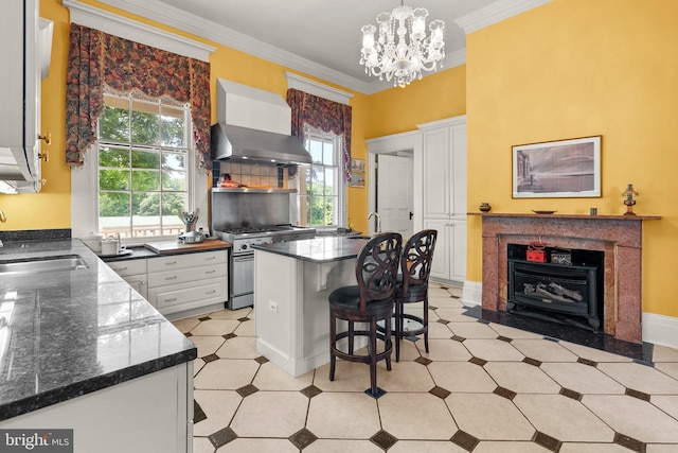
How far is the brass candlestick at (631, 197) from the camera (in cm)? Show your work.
Edges: (630, 183), (630, 215)
True size: about 28.4 cm
Size in pixels = 215 - 183 = 32 px
Focal length: about 340 px
Distance = focal length * true size / size in pixels = 340 * 28.4 / 32 = 301.8 cm
